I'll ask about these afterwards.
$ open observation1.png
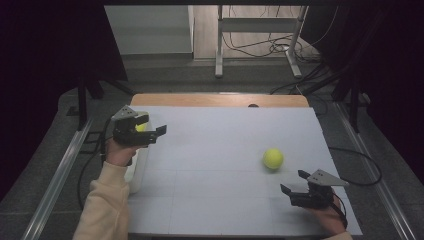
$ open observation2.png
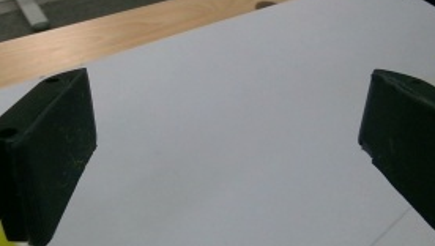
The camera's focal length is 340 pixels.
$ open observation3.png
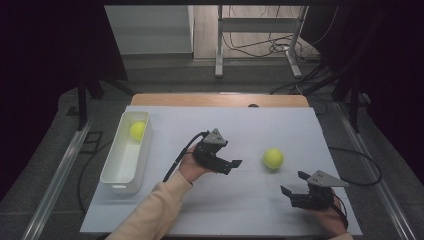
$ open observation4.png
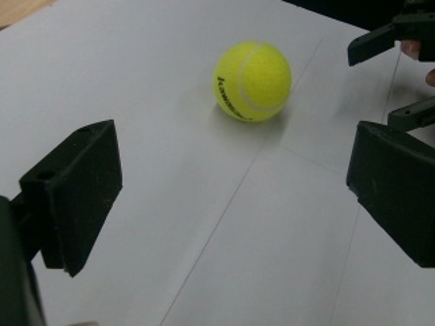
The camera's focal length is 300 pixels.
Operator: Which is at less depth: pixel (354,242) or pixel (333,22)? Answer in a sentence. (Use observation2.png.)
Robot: For pixel (354,242) versus pixel (333,22), closer to the camera is pixel (354,242).
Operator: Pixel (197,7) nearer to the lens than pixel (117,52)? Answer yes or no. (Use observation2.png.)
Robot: no
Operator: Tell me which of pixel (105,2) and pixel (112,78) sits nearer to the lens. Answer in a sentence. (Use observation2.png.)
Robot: When pixel (105,2) and pixel (112,78) are compared by distance to the camera, the closer is pixel (112,78).
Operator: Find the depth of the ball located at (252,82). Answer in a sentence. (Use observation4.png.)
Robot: The image puts the ball located at (252,82) at a depth of 22.6 cm.
